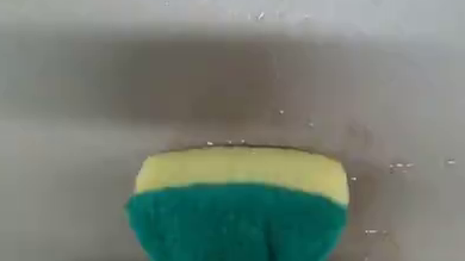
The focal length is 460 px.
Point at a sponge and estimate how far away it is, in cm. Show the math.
Pixel: (236, 218)
Edge pixels: (134, 193), (330, 249)
Span in pixels = √((330 − 134)² + (249 − 193)²) = 204 px
Real span ≈ 6.2 cm
Depth = focal length × real span ÷ span in pixels = 460 × 6.2 ÷ 204 = 14.0 cm
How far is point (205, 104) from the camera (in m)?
0.163
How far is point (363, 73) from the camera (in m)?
0.160
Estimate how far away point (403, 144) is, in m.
0.168
